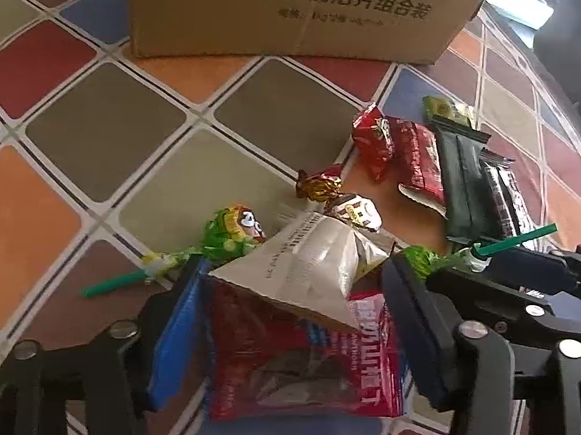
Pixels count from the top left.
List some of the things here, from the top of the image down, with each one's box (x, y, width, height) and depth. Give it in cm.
- red snack packet: [352, 104, 42, 78]; 17.9 cm
- red snack packet: [390, 118, 55, 88]; 18.4 cm
- green wrapped lollipop: [81, 205, 185, 93]; 12.5 cm
- beige snack packet: [210, 212, 177, 119]; 10.4 cm
- red snack packet: [209, 282, 194, 137]; 11.2 cm

